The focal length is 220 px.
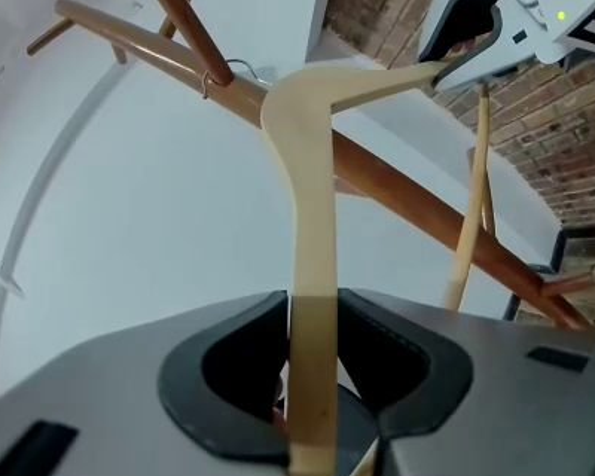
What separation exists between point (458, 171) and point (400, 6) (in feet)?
1.741

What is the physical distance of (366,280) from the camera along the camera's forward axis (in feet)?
2.439

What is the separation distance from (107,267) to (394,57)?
120.2cm

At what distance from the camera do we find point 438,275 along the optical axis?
2.414 feet

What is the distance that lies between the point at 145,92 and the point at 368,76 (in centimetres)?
96.8

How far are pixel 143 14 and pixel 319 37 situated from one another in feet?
2.743

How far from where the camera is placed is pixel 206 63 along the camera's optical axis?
0.133m

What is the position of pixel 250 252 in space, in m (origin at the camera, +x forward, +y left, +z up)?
(0.728, 0.150, -0.048)

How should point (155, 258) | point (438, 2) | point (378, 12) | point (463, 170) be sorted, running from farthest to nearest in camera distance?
point (155, 258) → point (463, 170) → point (378, 12) → point (438, 2)

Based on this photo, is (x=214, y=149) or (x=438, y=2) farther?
(x=214, y=149)

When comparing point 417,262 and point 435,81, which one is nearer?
point 435,81

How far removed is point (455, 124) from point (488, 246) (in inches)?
26.57

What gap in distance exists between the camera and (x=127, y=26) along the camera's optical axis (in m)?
0.143

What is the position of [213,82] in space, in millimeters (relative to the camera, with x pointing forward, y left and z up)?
(152, 73, 126)

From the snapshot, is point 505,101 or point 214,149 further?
point 214,149

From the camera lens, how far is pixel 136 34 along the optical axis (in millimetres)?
144

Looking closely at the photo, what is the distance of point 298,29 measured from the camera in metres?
0.436

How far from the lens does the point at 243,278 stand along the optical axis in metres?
0.732

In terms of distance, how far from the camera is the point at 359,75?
12.1cm

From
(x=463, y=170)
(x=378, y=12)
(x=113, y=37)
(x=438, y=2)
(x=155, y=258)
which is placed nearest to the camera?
(x=438, y=2)

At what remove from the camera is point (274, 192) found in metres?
0.721

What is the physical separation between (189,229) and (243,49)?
0.638 metres

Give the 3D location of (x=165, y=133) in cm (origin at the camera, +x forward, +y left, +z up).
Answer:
(68.9, 48.6, 36.0)
